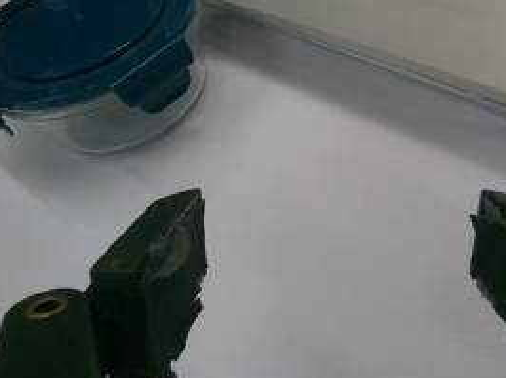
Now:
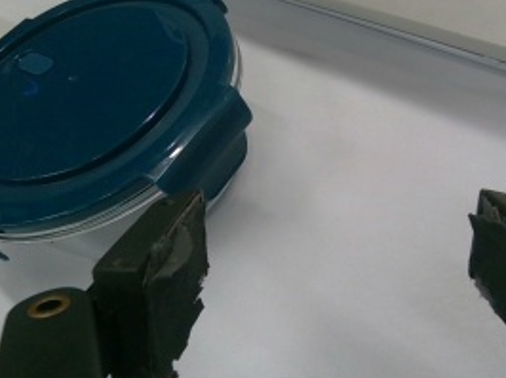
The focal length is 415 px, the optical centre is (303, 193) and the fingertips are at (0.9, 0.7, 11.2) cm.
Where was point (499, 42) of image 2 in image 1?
[483, 81]
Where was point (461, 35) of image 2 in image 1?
[448, 73]
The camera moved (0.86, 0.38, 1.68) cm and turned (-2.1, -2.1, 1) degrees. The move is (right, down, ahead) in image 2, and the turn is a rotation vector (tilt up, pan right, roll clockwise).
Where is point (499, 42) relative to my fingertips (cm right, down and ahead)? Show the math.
Same point in image 1: (483, 81)
Lens distortion: small
Corrected for the turn = (483, 81) rotated by (2.1, 2.1, -1) degrees = (501, 59)
Shift in y = 59 - 42 = 17 px
Pixels from centre = 59 - 193 = -134 px
Depth = (focal length * move down - pixels from centre * move ahead) / shift = (415 * 0.38 - (-134) * 1.68) / 17 = (157.7 - (-225.12)) / 17 = 382.82 / 17 = 22.5 cm
Right of the camera = (x - centre x) * depth / focal length = (499 - 303) * 22.5 / 415 = 10.6 cm
Down from the camera = (y - centre y) * depth / focal length = (42 - 193) * 22.5 / 415 = -8.2 cm
From the fingertips = (right, down, depth) - fingertips = (10.6, -8.2, 22.5) - (0.9, 0.7, 11.2) = (9.7, -8.9, 11.3) cm
Between the fingers? no
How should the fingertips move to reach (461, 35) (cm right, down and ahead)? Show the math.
Same point in image 1: (448, 73)
Lens distortion: small
Corrected for the turn = (448, 73) rotated by (2.1, 2.1, -1) degrees = (465, 52)
Shift in y = 52 - 35 = 17 px
Pixels from centre = 52 - 193 = -141 px
Depth = (focal length * move down - pixels from centre * move ahead) / shift = (415 * 0.38 - (-141) * 1.68) / 17 = (157.7 - (-236.88)) / 17 = 394.58 / 17 = 23.2 cm
Right of the camera = (x - centre x) * depth / focal length = (461 - 303) * 23.2 / 415 = 8.8 cm
Down from the camera = (y - centre y) * depth / focal length = (35 - 193) * 23.2 / 415 = -8.8 cm
From the fingertips = (right, down, depth) - fingertips = (8.8, -8.8, 23.2) - (0.9, 0.7, 11.2) = (7.9, -9.5, 12.0) cm
Between the fingers? no
